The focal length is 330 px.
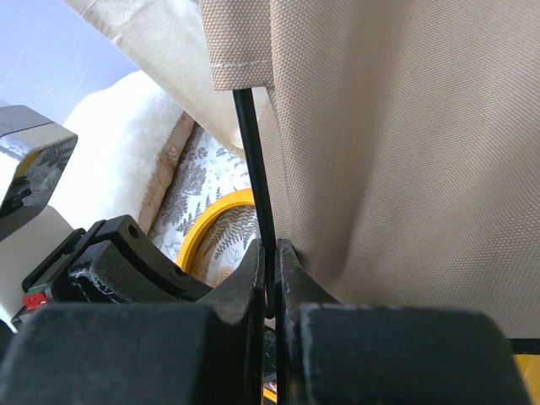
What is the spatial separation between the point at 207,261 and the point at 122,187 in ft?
0.497

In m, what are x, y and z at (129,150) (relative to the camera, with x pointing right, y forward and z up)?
(-0.194, 0.444, 0.075)

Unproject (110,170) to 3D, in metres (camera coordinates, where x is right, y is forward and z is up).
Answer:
(-0.216, 0.435, 0.048)

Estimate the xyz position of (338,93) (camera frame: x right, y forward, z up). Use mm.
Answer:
(24, 120, 41)

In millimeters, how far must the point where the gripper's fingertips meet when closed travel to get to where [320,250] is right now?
23

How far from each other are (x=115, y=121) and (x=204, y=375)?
1.625ft

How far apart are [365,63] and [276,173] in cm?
5.3

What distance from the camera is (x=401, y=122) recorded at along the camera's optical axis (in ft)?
0.443

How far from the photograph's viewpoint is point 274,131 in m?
0.125

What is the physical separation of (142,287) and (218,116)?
262mm

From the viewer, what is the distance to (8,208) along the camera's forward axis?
0.115 m

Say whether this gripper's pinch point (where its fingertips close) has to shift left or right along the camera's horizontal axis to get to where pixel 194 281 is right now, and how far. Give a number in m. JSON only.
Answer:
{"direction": "left", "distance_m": 0.040}

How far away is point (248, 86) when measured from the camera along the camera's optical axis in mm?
104

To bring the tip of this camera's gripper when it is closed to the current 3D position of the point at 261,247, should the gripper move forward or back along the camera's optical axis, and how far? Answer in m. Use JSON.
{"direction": "back", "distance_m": 0.021}

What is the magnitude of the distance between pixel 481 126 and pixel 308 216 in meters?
0.074

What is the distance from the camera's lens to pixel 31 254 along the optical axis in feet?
0.424

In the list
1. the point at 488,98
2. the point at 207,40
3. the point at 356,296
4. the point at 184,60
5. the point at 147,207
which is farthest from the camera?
the point at 147,207

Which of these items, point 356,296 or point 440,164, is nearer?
point 440,164

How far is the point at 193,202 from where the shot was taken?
47.4cm

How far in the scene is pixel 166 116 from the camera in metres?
0.475

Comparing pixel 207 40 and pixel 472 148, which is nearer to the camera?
pixel 207 40

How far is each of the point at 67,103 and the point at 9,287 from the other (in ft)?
2.258

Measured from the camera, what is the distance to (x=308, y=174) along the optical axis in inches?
5.00

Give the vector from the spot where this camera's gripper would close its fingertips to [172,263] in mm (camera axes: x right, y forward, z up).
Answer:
(-51, 24, -11)

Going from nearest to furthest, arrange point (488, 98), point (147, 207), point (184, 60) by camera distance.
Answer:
1. point (488, 98)
2. point (184, 60)
3. point (147, 207)

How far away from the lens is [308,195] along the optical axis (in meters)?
0.132

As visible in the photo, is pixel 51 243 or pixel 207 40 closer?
pixel 207 40
